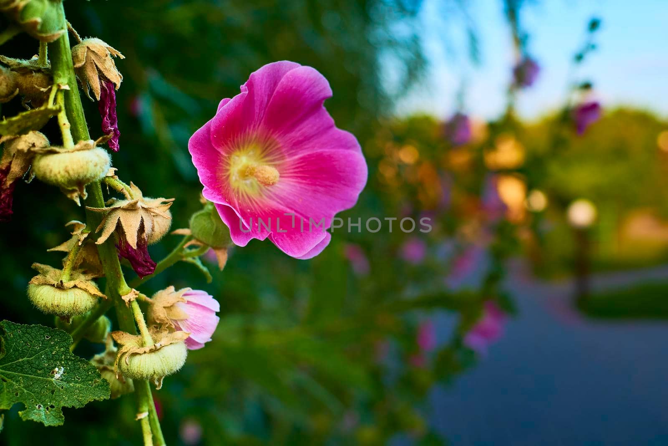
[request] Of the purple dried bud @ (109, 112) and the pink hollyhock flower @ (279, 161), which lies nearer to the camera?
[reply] The purple dried bud
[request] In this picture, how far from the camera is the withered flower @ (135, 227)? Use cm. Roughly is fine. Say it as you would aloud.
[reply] Thirty-one centimetres
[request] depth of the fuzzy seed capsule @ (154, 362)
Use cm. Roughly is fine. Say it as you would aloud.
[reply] Thirty-one centimetres
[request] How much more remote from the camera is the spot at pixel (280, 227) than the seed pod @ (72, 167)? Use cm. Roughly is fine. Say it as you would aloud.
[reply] Nine centimetres
